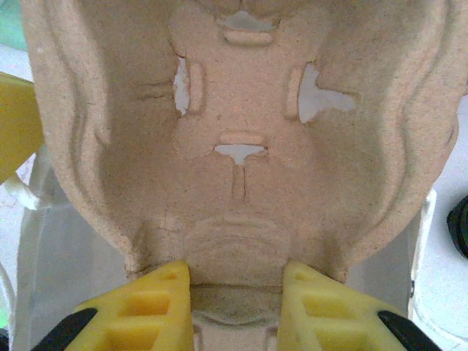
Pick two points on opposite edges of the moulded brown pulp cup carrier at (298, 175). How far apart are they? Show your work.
Physical span ~ 10.3 cm
Edges: (56, 175), (438, 175)
Span in pixels = 438 - 56 = 382 px
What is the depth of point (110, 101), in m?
0.076
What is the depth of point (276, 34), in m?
0.099
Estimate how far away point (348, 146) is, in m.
0.090
